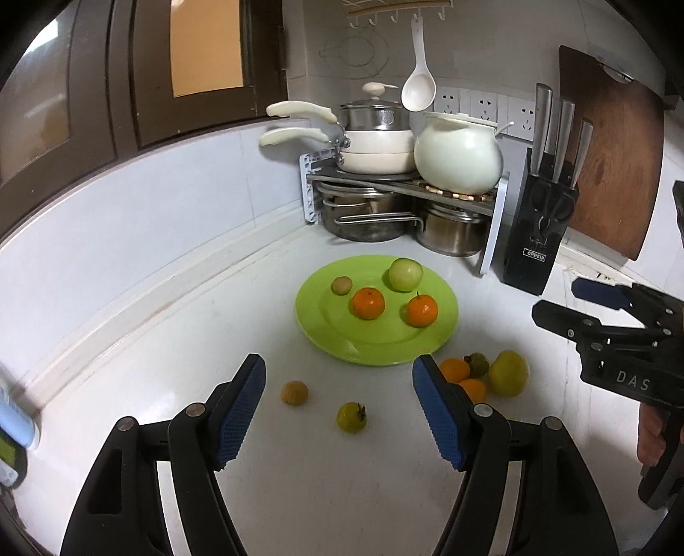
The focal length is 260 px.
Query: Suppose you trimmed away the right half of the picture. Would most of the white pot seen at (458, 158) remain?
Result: no
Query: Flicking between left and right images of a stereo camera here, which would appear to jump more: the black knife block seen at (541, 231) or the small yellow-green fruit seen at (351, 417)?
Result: the small yellow-green fruit
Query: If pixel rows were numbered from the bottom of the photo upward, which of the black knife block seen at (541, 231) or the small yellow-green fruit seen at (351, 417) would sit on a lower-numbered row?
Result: the small yellow-green fruit
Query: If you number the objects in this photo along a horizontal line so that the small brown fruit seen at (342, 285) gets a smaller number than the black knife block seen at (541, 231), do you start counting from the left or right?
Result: left
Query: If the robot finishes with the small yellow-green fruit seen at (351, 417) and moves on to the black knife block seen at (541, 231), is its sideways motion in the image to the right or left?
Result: right
